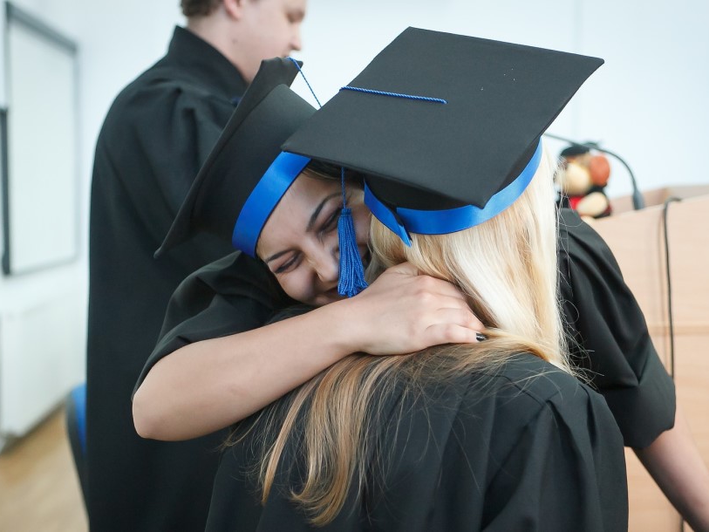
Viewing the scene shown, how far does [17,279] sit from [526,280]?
13.3 feet

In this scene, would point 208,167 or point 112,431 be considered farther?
point 112,431

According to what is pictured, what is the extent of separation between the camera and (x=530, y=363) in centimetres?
89

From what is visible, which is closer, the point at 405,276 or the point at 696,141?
the point at 405,276

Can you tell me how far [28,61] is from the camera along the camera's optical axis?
4.40m

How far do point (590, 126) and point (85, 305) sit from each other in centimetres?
388

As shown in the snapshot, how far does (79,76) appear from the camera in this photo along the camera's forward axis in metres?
5.22

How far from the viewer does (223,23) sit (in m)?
1.82

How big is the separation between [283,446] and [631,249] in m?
0.83

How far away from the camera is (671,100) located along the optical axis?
512cm

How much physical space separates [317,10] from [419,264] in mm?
4584

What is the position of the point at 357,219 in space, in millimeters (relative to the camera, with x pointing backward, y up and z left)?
(-1090, 69, -4)

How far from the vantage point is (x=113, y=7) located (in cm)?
517

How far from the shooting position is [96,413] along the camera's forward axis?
1.67 metres

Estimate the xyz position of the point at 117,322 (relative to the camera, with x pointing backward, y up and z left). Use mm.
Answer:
(-1667, -127, 533)

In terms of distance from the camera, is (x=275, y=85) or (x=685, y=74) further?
(x=685, y=74)

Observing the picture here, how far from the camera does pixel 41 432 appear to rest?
4.57 m

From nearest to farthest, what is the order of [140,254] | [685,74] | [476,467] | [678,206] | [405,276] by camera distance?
[476,467]
[405,276]
[678,206]
[140,254]
[685,74]

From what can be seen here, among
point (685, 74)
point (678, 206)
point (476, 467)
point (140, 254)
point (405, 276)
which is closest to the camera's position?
point (476, 467)

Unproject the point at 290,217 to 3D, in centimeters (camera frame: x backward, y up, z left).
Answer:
(-106, 7, 9)

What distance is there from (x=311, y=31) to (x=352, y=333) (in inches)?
182

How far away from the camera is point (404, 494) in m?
0.86

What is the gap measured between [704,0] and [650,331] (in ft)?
14.8
